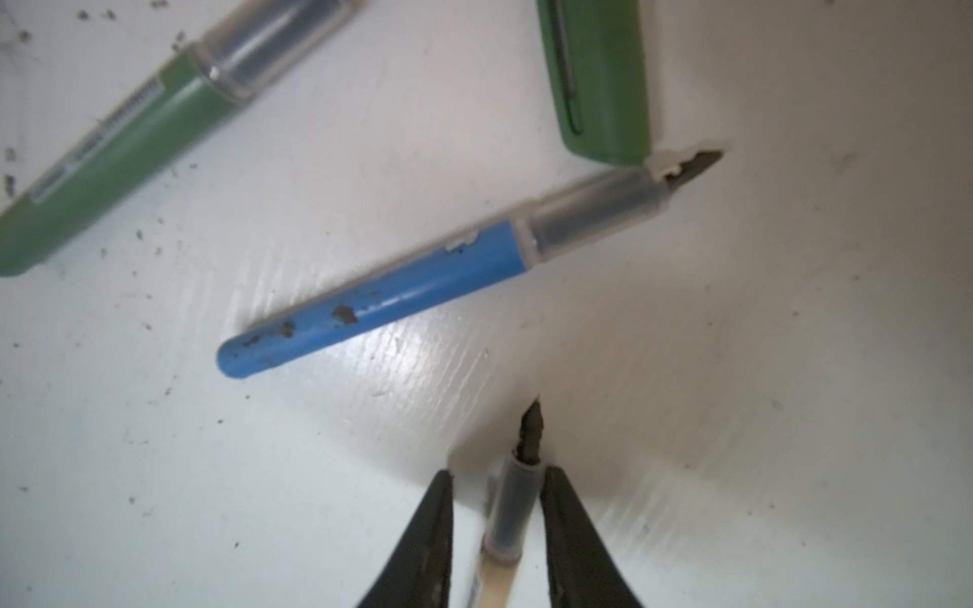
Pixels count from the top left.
If a curtain were drawn across the photo starting from the right edge, would the green pen at pixel <224, 68> be hidden before the centre is?
[A] yes
[B] no
B
If a pointer landed on the blue pen at pixel <552, 224> when it was meant for the green pen at pixel <224, 68>, which direction would correct it, left or right?
[A] left
[B] right
A
